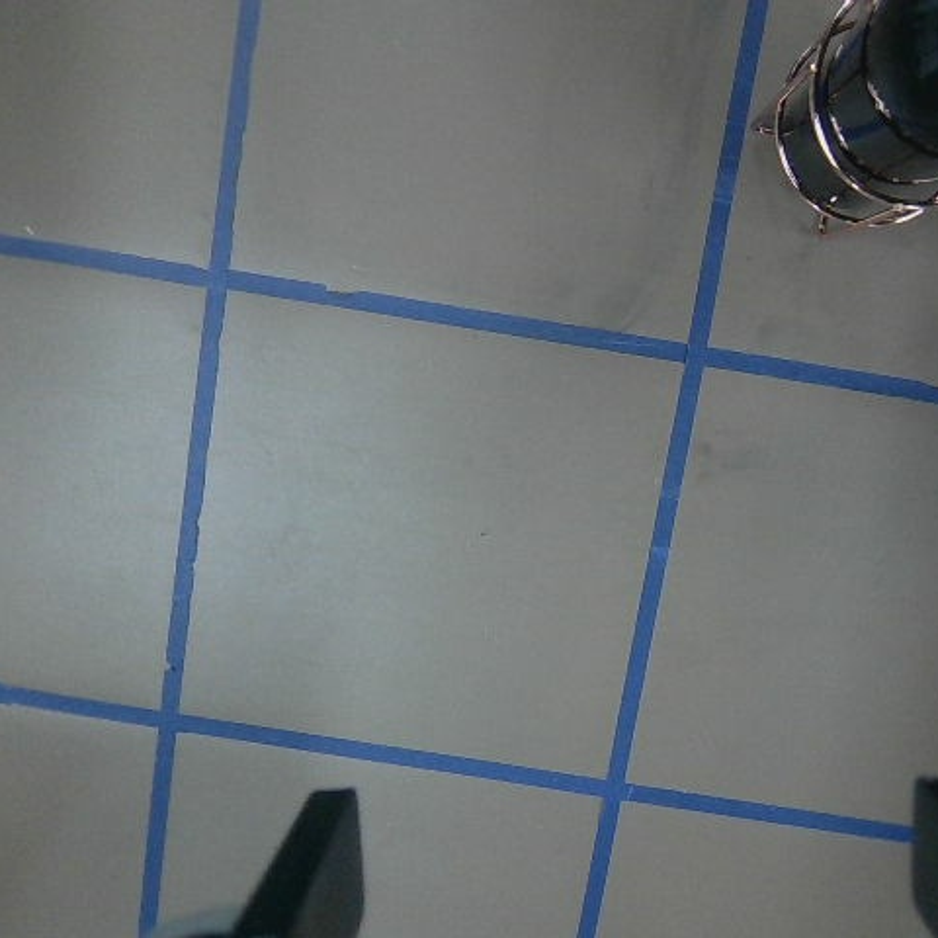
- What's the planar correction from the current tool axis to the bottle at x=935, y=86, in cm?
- right: 10.5 cm, up: 16.7 cm
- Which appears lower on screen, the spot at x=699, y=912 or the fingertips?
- the spot at x=699, y=912
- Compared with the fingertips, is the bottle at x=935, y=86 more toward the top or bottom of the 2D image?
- top
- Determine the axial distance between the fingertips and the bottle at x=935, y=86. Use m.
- approx. 0.140 m
